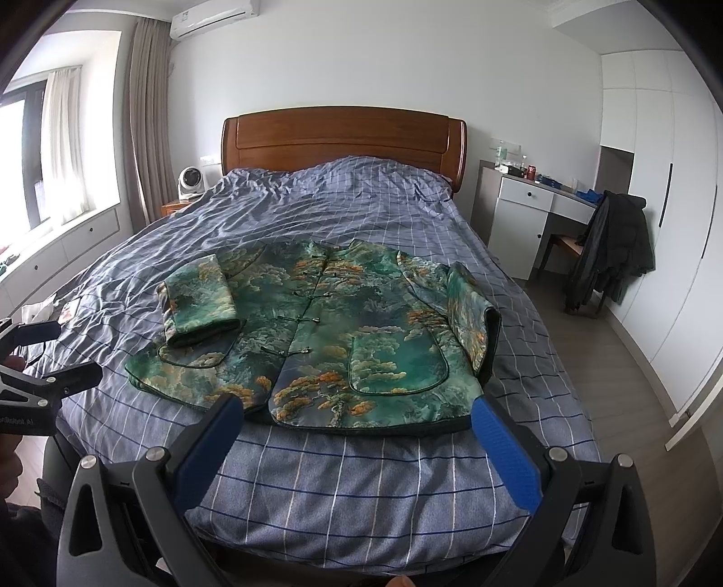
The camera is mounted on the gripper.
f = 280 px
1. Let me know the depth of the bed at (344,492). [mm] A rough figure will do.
Around 265 mm.
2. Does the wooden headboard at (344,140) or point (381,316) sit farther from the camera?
The wooden headboard at (344,140) is the more distant one.
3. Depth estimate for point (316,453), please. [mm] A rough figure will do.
The depth is 306 mm.
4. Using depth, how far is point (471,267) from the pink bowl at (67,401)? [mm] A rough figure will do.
I don't see any pink bowl in this image.
